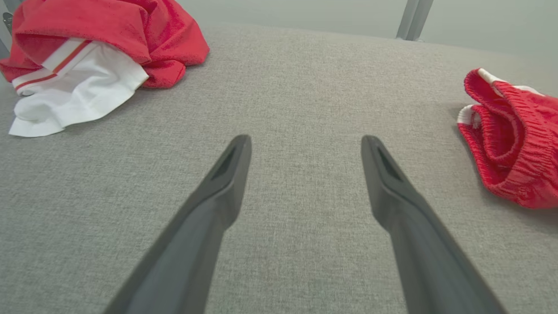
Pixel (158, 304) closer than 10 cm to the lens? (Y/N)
Y
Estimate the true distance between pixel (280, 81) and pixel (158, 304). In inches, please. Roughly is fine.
about 10 in
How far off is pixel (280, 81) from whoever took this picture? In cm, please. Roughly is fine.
about 28 cm
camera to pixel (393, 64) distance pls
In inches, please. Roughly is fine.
about 13 in
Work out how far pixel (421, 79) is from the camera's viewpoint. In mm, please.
about 296 mm
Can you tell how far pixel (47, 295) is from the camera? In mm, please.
about 154 mm
